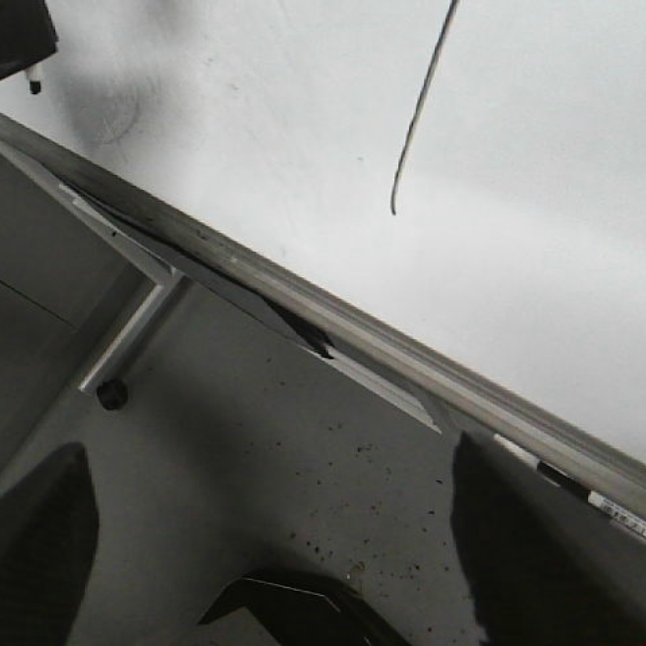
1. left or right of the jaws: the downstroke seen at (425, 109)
right
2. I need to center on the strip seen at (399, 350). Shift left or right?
right
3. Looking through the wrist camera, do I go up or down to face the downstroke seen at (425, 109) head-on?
up
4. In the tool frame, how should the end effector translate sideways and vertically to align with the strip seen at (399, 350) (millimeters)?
right by 59mm, then down by 48mm
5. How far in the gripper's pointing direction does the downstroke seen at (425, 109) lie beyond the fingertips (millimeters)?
151mm
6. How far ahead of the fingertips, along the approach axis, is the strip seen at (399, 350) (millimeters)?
165mm
